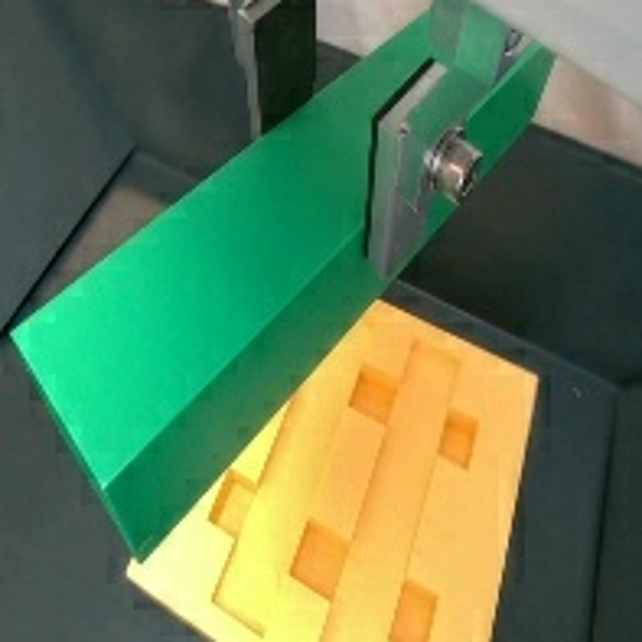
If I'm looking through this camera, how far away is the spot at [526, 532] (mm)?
It's roughly 410 millimetres from the lens.

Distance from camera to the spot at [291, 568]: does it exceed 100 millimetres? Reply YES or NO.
YES

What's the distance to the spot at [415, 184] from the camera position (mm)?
Estimated at 130 millimetres.

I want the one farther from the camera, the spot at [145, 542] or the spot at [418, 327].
The spot at [418, 327] is farther.

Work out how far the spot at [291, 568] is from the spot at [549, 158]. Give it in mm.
Estimated: 289 millimetres.

